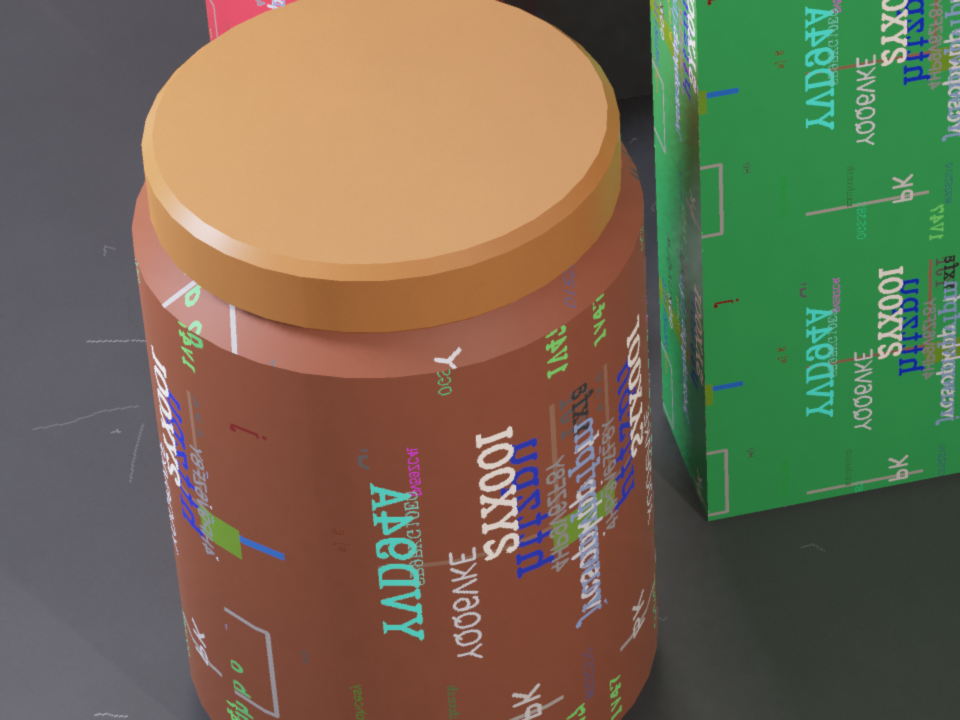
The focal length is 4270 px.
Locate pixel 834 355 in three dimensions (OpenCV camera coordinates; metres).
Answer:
(0.068, -0.001, 0.818)

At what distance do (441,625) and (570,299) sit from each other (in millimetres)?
67

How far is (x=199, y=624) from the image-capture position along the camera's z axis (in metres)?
0.780

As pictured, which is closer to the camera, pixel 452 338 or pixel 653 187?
pixel 452 338

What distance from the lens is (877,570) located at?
2.713ft

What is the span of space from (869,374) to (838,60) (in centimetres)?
7.7

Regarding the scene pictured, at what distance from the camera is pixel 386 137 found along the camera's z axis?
2.388 feet

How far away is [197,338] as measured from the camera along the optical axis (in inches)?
28.45

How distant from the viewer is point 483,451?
0.725m

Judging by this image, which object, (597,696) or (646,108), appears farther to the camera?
(646,108)

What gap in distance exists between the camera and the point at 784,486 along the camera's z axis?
0.837 m

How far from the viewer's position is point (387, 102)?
735 millimetres

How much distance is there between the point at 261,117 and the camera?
0.734 meters

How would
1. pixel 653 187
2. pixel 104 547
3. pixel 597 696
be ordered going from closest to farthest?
pixel 597 696
pixel 104 547
pixel 653 187

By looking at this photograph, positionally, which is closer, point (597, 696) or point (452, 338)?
point (452, 338)

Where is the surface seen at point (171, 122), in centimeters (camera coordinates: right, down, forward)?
(-5.3, -4.1, 73.4)

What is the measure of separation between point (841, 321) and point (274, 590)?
0.430ft

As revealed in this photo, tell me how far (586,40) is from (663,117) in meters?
0.127

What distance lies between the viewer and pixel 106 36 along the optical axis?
3.196 ft

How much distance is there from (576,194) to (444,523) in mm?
63

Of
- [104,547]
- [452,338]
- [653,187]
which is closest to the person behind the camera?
[452,338]

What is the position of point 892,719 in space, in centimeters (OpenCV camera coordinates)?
(7.7, 6.7, 79.6)

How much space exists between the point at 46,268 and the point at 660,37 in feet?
0.577
